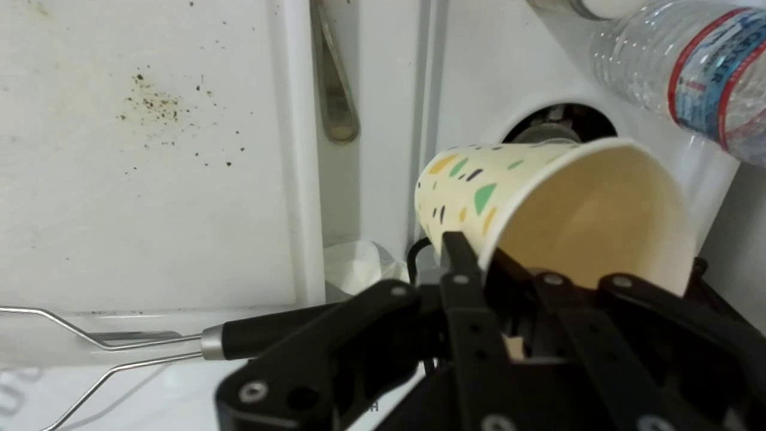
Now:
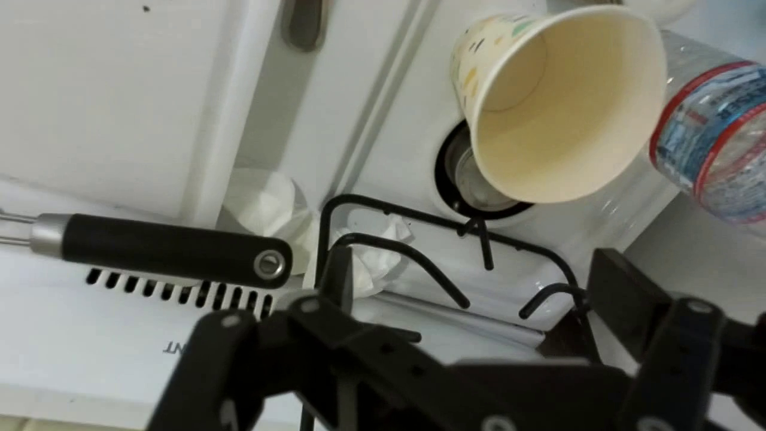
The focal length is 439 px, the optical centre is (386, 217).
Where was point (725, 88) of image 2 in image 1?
[712, 51]
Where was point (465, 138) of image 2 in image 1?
hidden
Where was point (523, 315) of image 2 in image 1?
hidden
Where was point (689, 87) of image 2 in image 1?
[682, 57]
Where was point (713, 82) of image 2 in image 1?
[700, 48]
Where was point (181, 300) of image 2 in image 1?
hidden
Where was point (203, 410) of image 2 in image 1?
on the gripper
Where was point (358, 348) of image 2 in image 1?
on the gripper
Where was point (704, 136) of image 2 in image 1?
[708, 102]
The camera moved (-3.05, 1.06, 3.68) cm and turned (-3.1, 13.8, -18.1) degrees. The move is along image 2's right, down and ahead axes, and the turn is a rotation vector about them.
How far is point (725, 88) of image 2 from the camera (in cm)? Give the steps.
Same point in image 1: (712, 51)
Lens distortion: small
Corrected for the turn = (712, 51) rotated by (3.1, -13.8, 18.1) degrees = (607, 130)
Disparity in x = 607 - 725 = -118 px
Pixels from centre = 607 - 386 = 221 px
Depth = (focal length * move right - pixels from centre * move ahead) / disparity = (439 * (-3.05) - 221 * 3.68) / (-118) = (-1338.95 - 813.28) / (-118) = -2152.23 / (-118) = 18.2 cm
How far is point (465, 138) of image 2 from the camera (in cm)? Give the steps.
Same point in image 1: hidden, so can't triangulate
Estimated depth: about 33.2 cm
